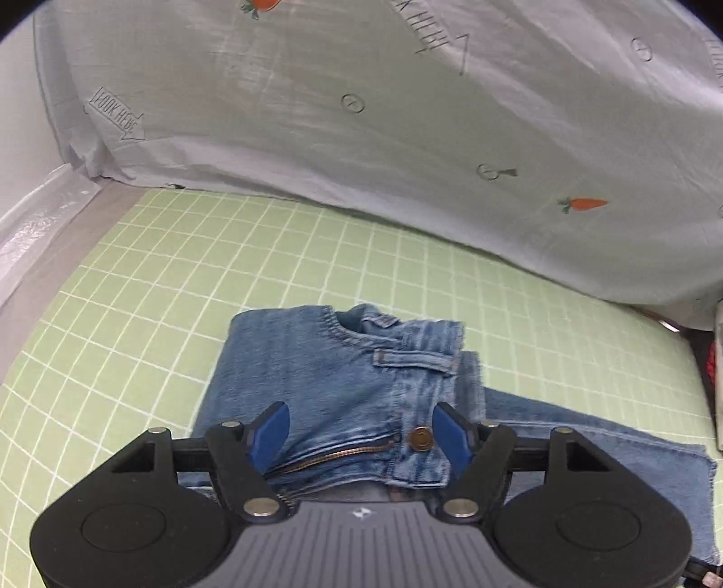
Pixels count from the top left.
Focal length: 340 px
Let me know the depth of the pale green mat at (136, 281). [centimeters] 32.6 cm.
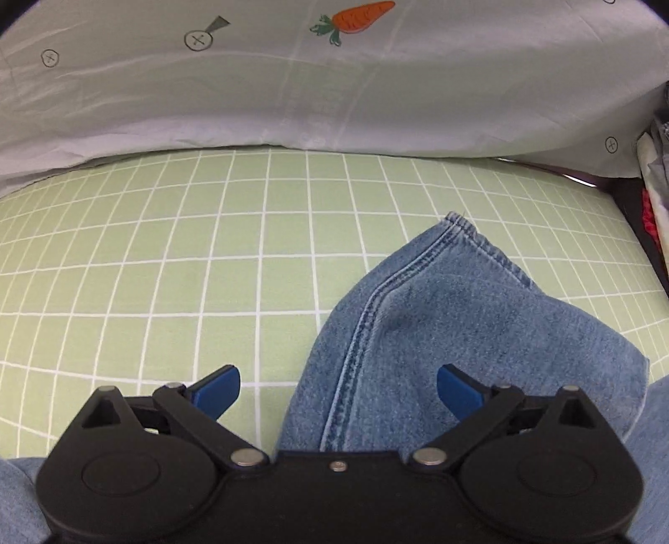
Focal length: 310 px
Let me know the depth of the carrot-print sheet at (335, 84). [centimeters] 25.4 cm.
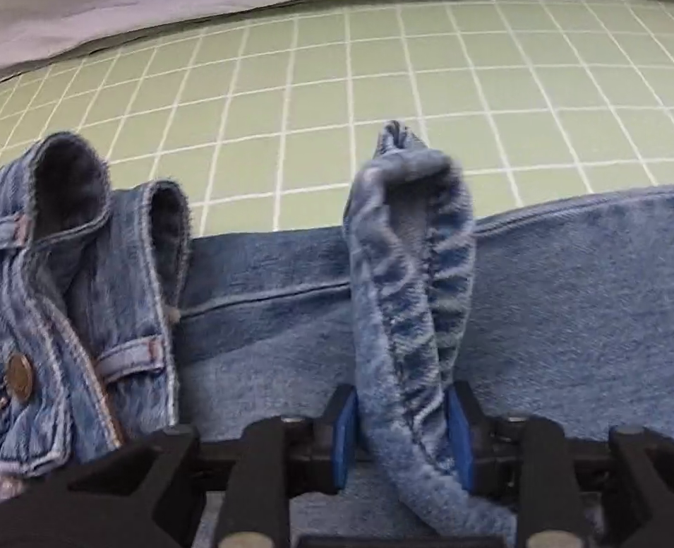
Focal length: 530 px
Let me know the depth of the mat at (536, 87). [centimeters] 28.6 cm.
